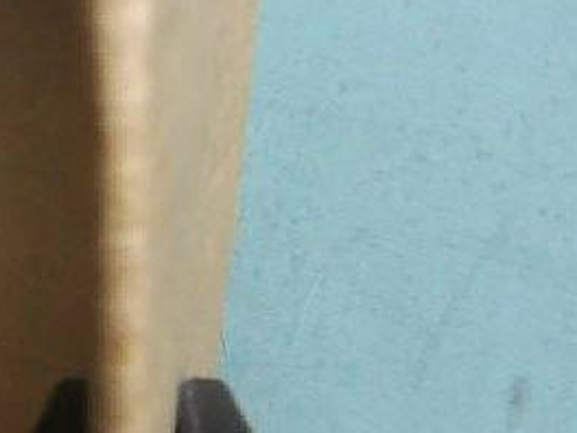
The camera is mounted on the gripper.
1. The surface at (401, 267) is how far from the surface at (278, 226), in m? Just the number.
0.042
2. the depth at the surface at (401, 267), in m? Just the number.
0.359
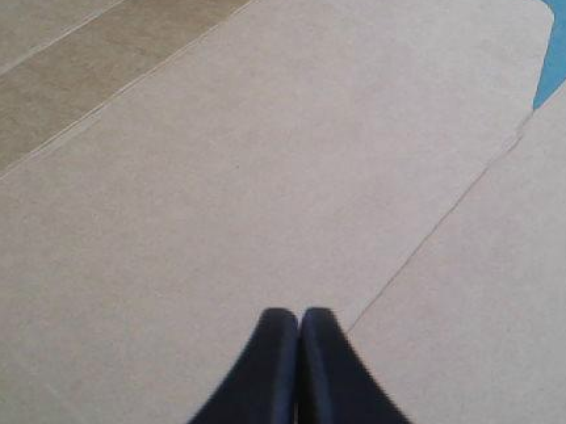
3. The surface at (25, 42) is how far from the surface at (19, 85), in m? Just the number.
0.043
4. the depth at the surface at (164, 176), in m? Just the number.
0.342
